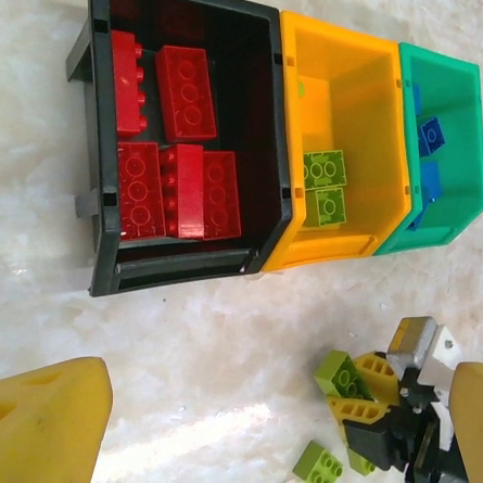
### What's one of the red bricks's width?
2.7 cm

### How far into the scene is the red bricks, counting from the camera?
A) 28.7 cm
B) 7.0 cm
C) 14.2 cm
A) 28.7 cm

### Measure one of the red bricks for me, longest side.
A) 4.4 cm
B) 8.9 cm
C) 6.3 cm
C) 6.3 cm

